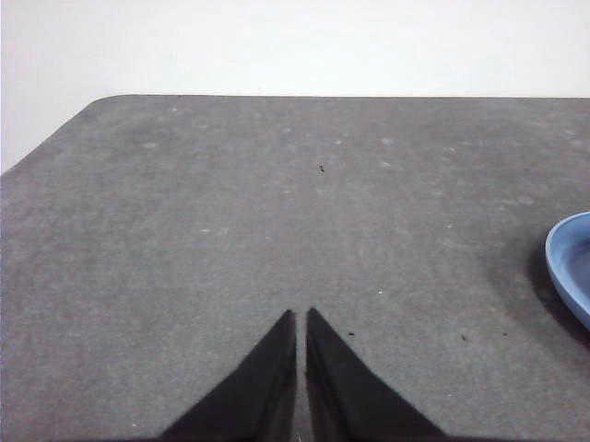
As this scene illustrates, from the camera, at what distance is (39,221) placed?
37.1 cm

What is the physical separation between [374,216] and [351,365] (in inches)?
12.27

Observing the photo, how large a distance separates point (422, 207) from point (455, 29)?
397mm

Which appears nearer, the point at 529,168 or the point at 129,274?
the point at 129,274

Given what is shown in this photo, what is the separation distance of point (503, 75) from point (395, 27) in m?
0.207

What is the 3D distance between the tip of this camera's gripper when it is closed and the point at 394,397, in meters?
0.049

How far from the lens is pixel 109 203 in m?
0.399

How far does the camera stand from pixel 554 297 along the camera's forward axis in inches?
12.06

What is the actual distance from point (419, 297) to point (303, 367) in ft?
0.342

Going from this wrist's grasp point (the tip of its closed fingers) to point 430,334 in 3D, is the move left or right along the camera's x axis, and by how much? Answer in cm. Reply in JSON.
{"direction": "right", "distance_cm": 8.3}

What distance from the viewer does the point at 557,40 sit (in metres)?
0.672

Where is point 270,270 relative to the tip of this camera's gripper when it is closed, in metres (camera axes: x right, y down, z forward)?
(-0.025, 0.008, 0.201)

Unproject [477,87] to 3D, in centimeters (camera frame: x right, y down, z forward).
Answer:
(29.6, -22.7, 70.7)

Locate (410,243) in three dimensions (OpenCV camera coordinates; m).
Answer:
(0.093, 0.019, 0.359)

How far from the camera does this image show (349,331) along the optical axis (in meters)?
0.274

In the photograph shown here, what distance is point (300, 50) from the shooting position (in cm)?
65.9

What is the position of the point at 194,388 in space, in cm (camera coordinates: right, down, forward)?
(-6.1, 9.4, 23.7)

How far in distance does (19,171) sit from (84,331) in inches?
10.64

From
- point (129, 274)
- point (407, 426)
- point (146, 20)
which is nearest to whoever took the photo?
point (407, 426)

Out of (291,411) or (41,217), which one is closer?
(291,411)

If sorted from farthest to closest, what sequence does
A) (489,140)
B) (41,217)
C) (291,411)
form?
(489,140), (41,217), (291,411)

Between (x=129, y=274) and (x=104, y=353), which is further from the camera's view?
(x=129, y=274)

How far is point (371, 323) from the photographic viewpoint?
281 mm

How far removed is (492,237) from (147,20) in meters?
0.566

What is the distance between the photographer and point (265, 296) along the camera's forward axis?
299 mm

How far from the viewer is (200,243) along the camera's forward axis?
350 mm

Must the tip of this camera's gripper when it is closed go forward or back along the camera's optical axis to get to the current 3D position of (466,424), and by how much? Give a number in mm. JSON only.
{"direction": "forward", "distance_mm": 100}
